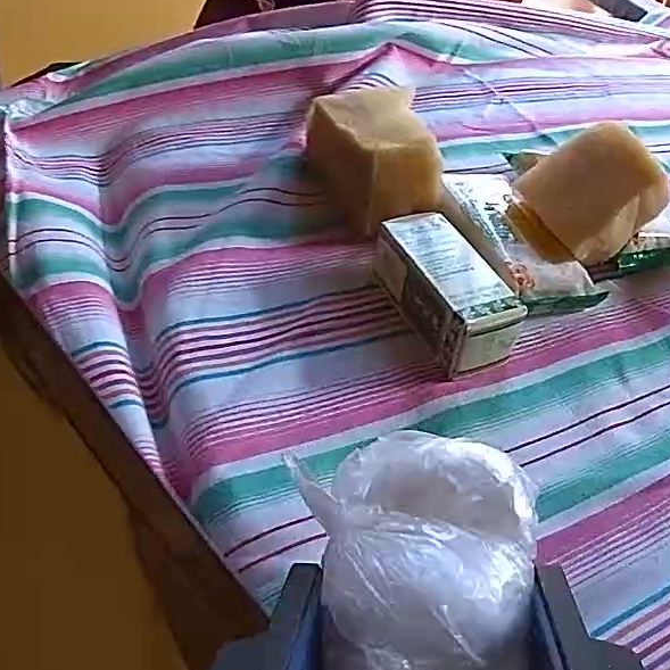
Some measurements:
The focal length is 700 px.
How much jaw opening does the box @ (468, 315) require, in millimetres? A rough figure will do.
40 millimetres
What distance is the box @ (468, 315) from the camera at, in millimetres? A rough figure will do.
266 millimetres
